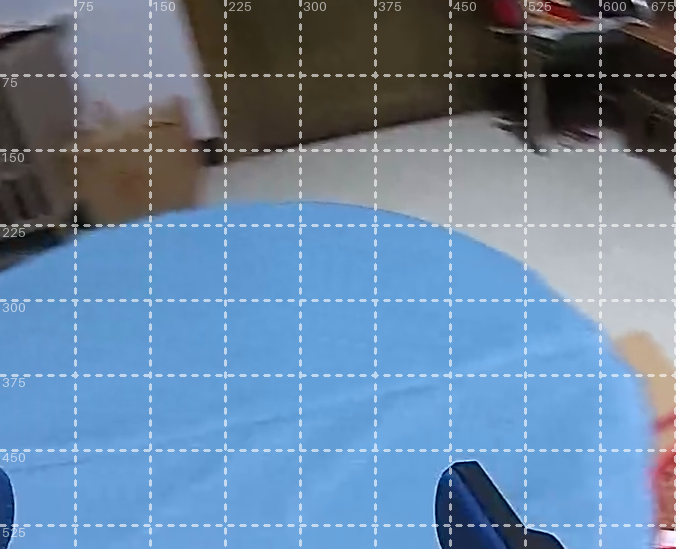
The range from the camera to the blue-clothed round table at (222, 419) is 1.6 feet.
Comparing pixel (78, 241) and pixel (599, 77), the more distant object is pixel (599, 77).
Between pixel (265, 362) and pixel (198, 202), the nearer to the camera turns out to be pixel (265, 362).
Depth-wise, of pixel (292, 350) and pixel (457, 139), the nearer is pixel (292, 350).
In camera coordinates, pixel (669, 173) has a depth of 6.6 feet.
